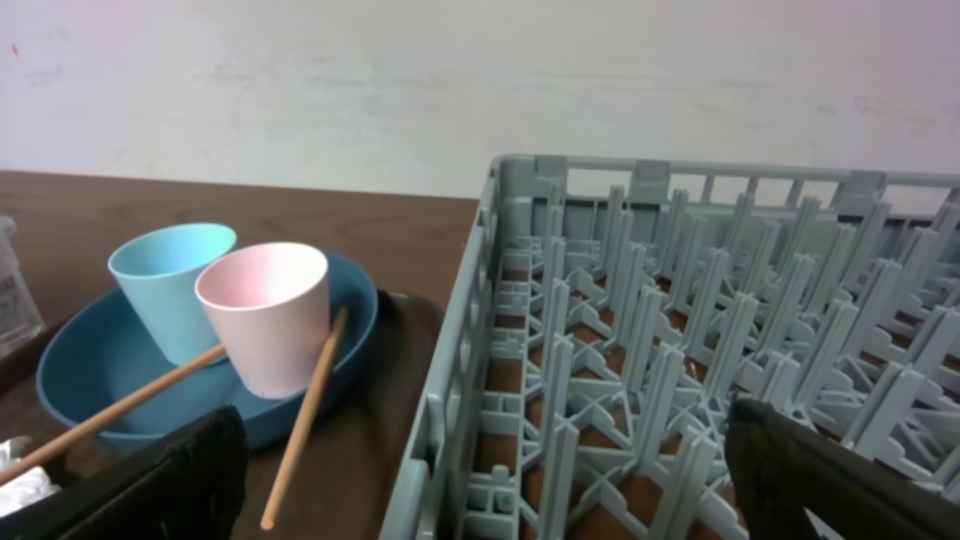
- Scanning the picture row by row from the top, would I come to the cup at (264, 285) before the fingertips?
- Yes.
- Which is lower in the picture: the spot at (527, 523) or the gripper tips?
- The spot at (527, 523) is lower in the picture.
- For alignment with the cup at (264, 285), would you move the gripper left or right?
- The answer is left.
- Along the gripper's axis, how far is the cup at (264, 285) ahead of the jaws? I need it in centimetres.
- The cup at (264, 285) is 22 centimetres ahead.
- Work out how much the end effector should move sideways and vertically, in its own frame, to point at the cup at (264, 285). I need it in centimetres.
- Go 14 centimetres to the left and 8 centimetres down.
